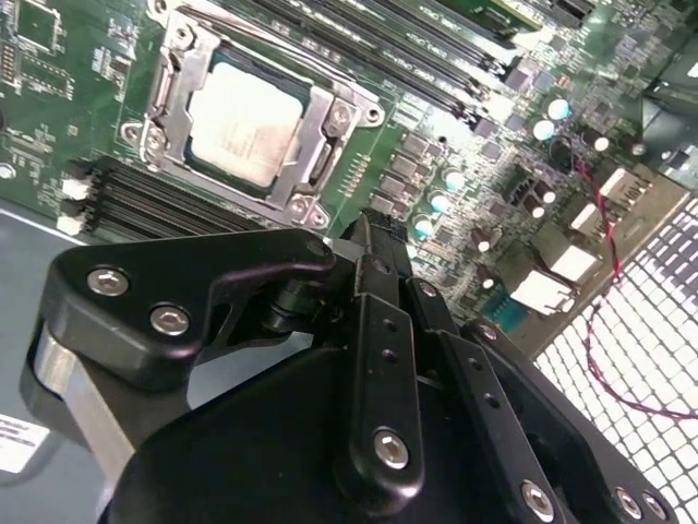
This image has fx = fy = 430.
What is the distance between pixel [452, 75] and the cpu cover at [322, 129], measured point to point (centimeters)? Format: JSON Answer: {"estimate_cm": 5.7}
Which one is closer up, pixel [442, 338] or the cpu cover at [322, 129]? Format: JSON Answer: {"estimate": "pixel [442, 338]"}
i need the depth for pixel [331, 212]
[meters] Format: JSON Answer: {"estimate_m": 0.211}
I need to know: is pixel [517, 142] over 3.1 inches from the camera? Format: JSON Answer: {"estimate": true}
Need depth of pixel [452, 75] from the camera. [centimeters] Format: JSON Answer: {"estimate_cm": 17.4}
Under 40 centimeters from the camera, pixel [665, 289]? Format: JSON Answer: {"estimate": true}
